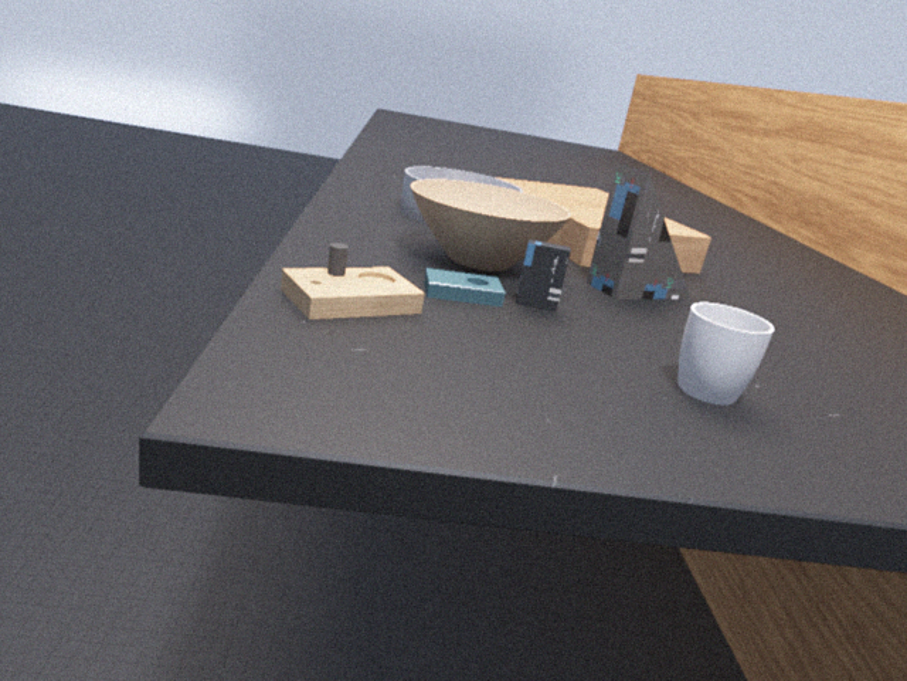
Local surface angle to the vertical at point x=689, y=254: 0 degrees
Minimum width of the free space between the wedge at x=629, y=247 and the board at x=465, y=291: 11.7 centimetres
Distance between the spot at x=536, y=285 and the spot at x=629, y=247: 11.0 centimetres
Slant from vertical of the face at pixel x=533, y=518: 0 degrees
